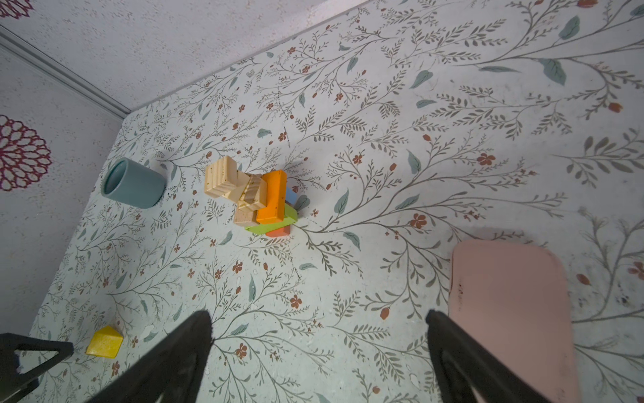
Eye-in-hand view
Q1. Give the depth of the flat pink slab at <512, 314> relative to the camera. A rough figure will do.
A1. 6 inches

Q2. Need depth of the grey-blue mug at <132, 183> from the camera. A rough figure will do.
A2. 16 inches

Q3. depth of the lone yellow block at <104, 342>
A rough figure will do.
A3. 14 inches

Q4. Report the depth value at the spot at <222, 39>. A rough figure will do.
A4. 21 inches

